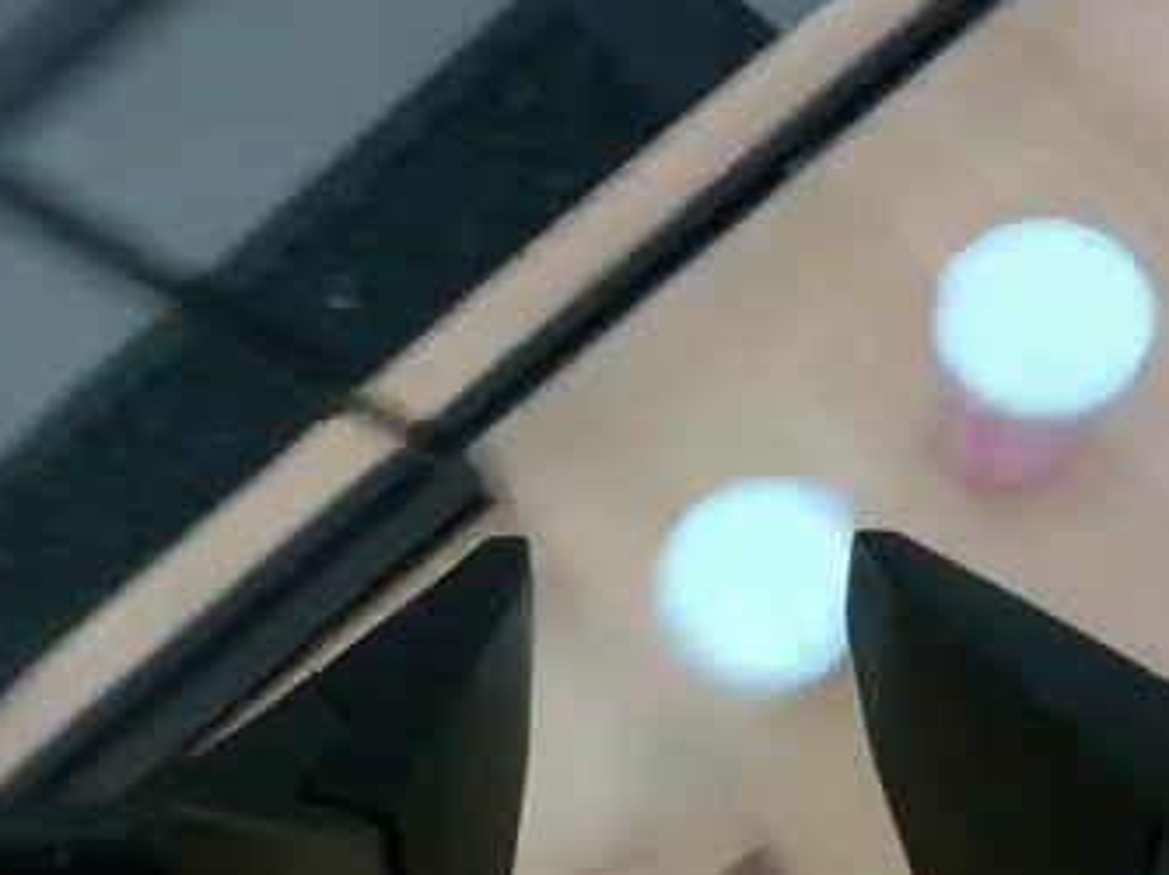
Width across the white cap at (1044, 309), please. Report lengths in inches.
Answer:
Probably around 1.0 in.
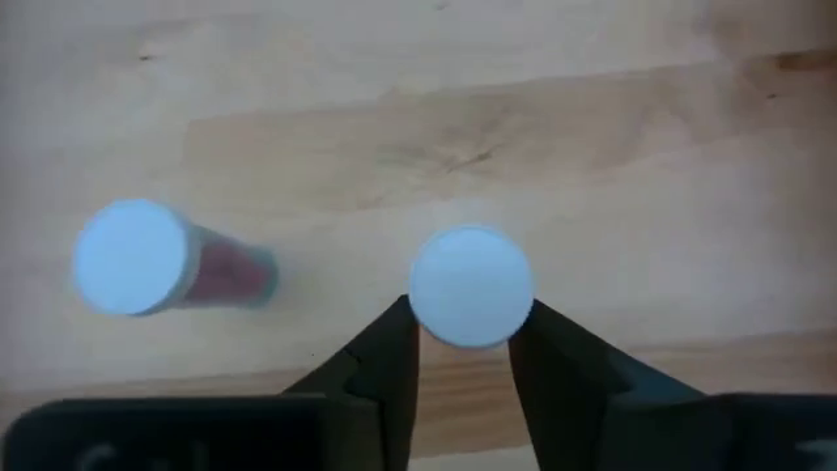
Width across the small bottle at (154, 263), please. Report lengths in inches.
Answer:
Probably around 0.9 in.
